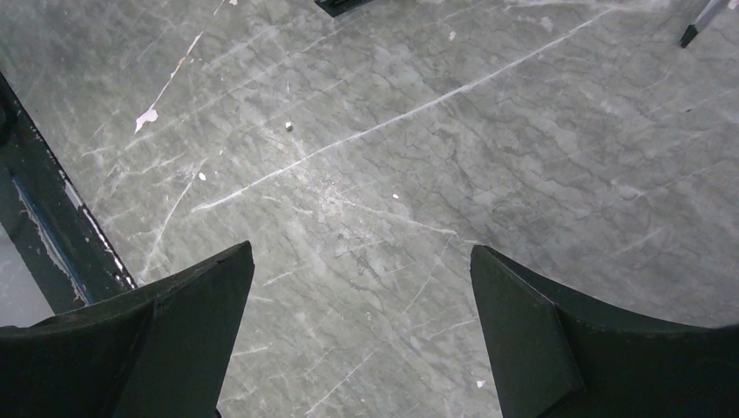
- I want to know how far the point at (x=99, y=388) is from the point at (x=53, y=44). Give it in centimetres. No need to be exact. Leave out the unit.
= 46
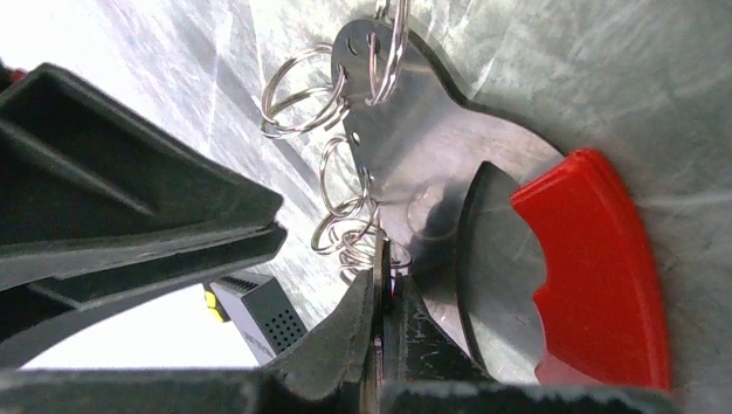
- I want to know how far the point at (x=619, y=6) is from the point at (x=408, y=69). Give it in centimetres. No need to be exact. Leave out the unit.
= 5
